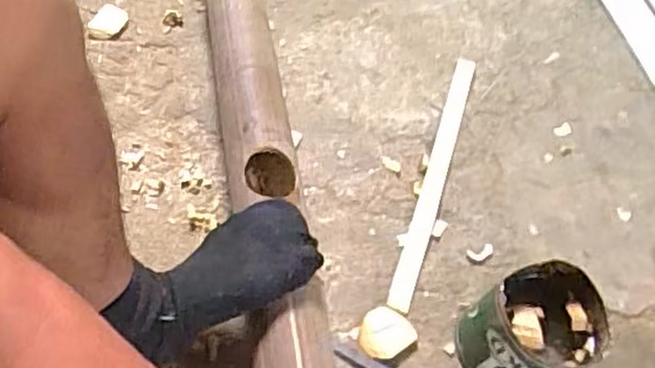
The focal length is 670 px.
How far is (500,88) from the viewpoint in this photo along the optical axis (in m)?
0.975

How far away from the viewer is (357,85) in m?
0.935

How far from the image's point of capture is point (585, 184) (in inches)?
35.95

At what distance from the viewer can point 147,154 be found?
80.7 cm

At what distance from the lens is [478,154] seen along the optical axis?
2.987 feet

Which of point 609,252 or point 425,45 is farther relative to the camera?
point 425,45

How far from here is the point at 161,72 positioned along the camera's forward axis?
877 millimetres

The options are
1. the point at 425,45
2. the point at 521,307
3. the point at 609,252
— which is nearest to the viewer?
the point at 521,307

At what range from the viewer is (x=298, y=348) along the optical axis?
61.5 cm

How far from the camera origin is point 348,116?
906 mm

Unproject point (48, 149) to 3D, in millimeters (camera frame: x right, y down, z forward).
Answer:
(-174, -20, 398)

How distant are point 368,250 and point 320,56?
11.67 inches

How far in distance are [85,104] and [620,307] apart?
25.30 inches

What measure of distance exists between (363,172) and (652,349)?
340mm

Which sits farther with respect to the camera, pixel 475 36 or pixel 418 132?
pixel 475 36

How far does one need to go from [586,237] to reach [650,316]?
9.8cm

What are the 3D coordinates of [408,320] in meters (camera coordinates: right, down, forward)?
(0.077, 0.139, 0.767)

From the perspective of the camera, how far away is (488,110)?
953 mm

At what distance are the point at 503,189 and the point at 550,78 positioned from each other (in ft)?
0.692

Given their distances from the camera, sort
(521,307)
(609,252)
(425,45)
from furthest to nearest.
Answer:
(425,45)
(609,252)
(521,307)

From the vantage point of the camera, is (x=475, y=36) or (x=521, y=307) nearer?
(x=521, y=307)

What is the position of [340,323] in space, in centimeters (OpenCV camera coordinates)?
(0.7, 14.3, 74.7)

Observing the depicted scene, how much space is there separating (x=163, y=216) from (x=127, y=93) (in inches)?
7.39
